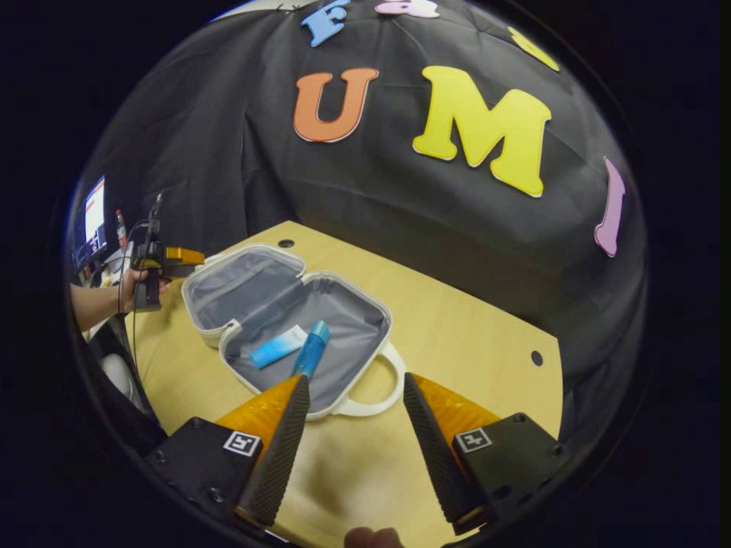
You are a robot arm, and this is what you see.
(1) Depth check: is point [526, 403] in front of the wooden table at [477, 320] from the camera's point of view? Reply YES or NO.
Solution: YES
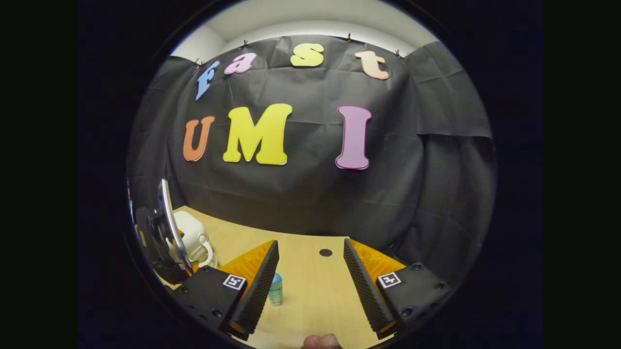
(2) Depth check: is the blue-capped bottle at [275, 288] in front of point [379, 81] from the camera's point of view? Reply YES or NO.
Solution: YES
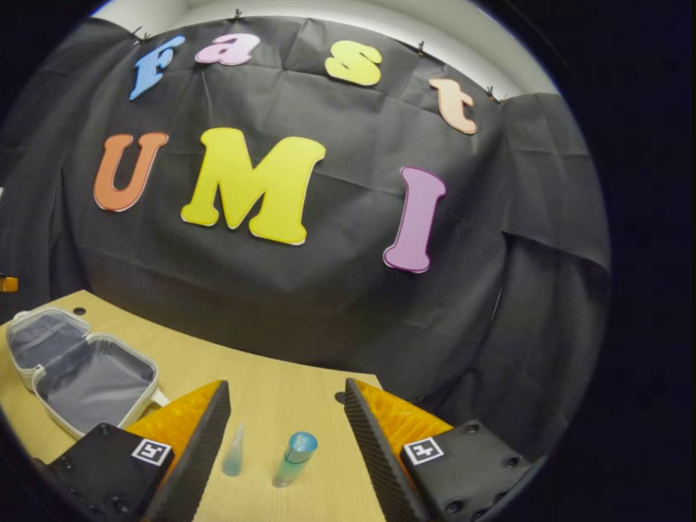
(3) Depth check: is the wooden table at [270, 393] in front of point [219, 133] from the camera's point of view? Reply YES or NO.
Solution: YES
